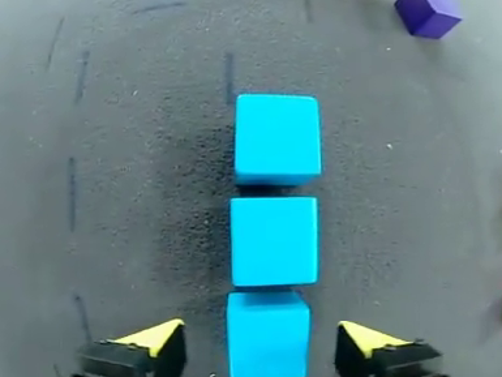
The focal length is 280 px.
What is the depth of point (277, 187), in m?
0.121
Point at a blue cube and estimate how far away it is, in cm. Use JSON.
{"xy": [277, 125], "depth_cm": 9.2}
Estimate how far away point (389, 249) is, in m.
0.127
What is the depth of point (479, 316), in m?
0.133
